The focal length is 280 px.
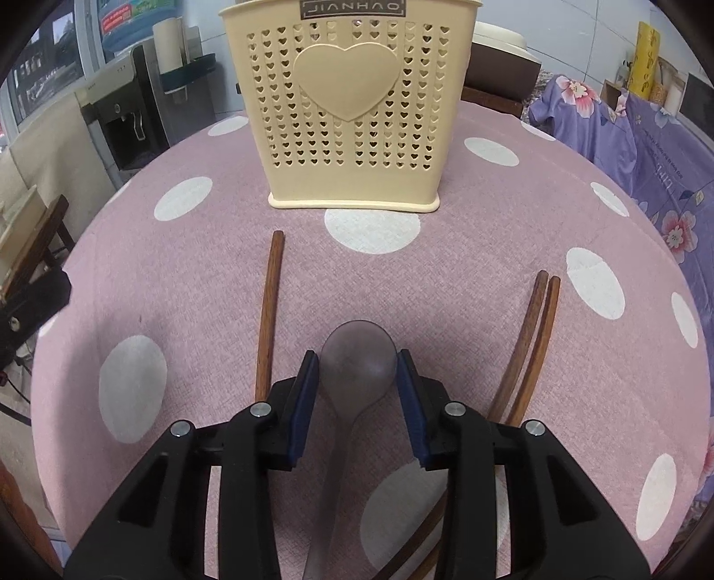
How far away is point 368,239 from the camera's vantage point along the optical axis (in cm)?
17.6

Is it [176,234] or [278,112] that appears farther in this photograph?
[176,234]

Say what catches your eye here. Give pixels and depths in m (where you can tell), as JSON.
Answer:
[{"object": "single brown chopstick", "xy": [269, 308], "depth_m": 0.142}, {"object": "cream perforated utensil holder", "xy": [353, 116], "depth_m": 0.137}, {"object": "purple floral cloth", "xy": [624, 120]}, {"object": "translucent grey spoon", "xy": [359, 361], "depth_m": 0.124}, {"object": "pink polka-dot table", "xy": [178, 276], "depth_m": 0.162}]

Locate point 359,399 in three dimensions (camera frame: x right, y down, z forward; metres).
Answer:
(0.001, 0.050, 0.116)

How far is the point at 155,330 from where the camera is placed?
0.137 m

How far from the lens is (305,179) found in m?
0.179

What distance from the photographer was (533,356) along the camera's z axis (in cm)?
12.3

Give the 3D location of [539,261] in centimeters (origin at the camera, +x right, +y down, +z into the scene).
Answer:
(13.0, -1.9, 16.4)

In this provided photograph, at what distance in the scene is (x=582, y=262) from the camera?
0.541 feet

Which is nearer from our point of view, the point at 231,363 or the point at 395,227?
the point at 231,363

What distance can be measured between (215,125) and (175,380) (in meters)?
0.405

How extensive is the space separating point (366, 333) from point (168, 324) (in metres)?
0.122

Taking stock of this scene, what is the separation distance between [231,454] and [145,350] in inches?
4.79

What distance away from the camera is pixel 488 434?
6.3cm

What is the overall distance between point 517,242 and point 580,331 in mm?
80

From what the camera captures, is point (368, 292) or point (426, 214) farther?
point (426, 214)

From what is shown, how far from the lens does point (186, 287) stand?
0.512ft

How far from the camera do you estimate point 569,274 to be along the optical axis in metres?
0.158
